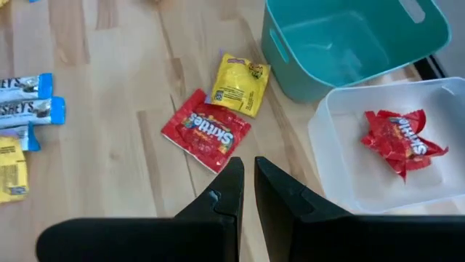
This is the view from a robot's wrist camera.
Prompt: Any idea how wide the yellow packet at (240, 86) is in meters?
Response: Roughly 0.063 m

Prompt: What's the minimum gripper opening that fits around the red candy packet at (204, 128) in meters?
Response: Roughly 0.082 m

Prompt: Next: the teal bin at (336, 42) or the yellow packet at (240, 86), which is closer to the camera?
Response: The yellow packet

